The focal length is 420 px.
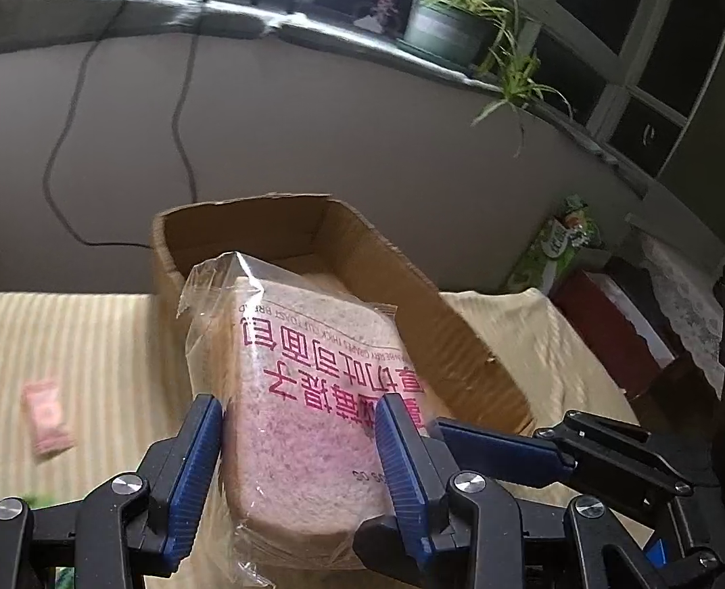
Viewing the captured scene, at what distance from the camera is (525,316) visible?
460 mm

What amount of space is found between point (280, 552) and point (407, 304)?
0.248 meters

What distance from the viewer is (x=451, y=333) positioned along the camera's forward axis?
308mm

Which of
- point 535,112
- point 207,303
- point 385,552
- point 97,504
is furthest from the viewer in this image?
point 535,112

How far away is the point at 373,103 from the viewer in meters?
0.576

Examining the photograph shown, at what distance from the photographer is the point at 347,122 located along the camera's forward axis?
1.920ft

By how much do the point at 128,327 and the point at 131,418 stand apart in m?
0.074

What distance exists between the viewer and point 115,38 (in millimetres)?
367

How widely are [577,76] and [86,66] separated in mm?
1936

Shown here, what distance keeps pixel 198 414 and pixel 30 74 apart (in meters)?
0.528

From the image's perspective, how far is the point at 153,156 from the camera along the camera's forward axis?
1.616 ft

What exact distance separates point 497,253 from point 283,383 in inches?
35.42

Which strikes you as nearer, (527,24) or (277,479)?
(277,479)

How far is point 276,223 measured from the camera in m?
0.349

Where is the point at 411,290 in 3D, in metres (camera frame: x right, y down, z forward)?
(0.039, -0.003, 0.330)

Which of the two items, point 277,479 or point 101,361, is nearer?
point 277,479

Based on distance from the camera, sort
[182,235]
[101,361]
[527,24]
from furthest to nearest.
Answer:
[527,24], [182,235], [101,361]

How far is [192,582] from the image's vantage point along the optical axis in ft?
0.526

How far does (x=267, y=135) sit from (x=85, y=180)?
0.266m

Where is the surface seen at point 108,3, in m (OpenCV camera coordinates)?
(-0.286, -0.355, 0.336)

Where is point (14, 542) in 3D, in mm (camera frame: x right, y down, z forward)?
(-61, 46, 45)

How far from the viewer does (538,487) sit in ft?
0.443

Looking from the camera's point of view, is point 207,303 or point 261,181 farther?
point 261,181
